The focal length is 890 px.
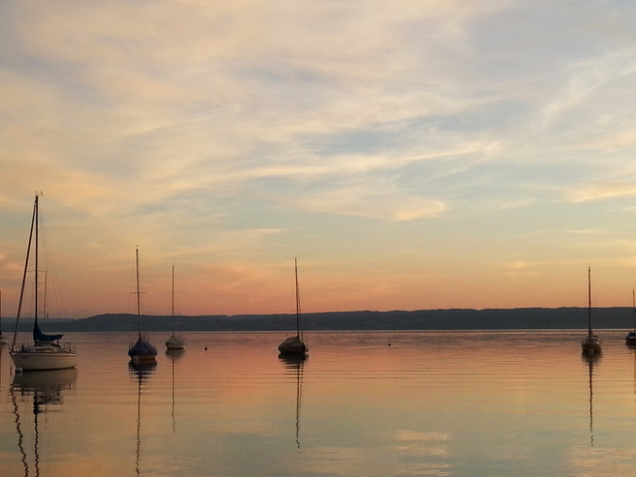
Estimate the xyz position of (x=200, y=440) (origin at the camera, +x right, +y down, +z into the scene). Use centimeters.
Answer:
(-412, 715, 3093)

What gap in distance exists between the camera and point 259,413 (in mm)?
40523

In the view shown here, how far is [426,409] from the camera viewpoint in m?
41.1

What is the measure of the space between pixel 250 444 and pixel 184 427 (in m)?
5.91

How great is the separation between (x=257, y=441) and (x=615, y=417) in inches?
630

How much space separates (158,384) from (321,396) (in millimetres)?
16947

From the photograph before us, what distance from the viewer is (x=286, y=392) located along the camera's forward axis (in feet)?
174

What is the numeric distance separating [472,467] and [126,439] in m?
12.9

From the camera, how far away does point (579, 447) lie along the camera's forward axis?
28.5 metres

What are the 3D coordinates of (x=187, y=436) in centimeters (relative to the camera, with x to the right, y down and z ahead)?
(-475, 725, 3194)

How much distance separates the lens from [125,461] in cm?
2631

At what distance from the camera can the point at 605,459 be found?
26097mm

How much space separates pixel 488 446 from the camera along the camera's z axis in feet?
94.6

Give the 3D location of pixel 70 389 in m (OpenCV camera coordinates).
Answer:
(-16.05, 9.86, 56.99)

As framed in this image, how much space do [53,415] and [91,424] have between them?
14.2ft

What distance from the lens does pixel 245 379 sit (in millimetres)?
66536

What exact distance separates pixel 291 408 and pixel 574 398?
51.1 ft

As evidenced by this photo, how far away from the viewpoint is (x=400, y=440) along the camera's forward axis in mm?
30547
